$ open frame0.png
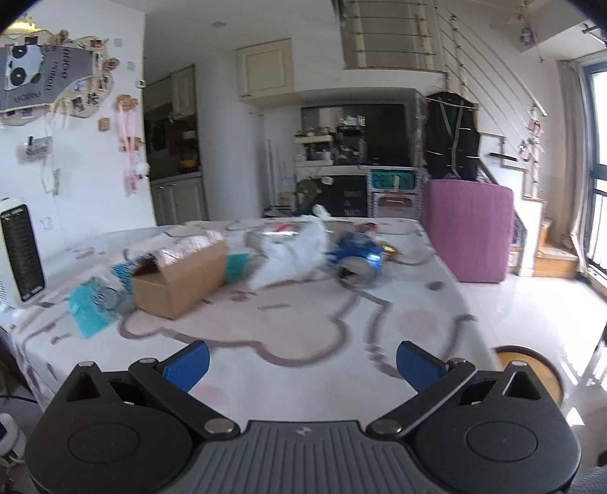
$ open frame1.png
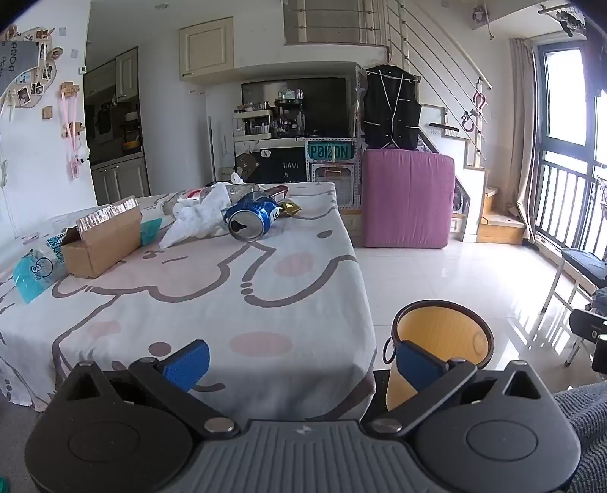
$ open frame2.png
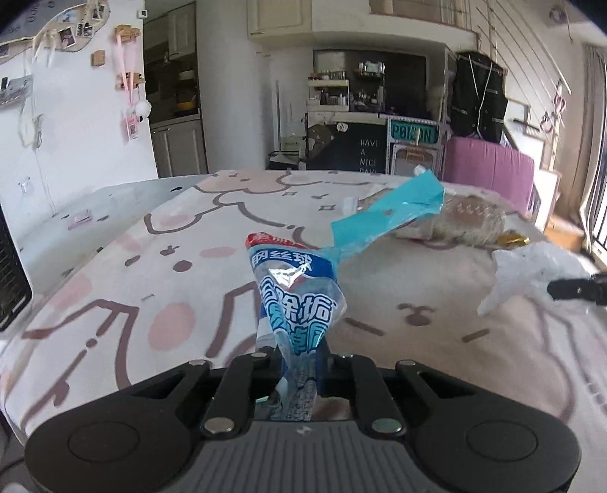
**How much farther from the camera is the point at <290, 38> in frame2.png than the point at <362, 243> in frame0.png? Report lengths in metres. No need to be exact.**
1.2

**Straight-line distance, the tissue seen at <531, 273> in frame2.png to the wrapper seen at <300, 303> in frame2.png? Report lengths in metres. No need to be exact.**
0.2

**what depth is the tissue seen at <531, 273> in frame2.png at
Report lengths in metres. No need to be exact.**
0.2

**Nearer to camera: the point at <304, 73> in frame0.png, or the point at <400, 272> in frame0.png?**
point at <400, 272> in frame0.png

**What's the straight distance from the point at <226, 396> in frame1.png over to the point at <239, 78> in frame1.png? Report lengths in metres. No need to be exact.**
2.7

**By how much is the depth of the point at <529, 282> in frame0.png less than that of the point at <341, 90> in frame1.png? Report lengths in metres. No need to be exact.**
0.3

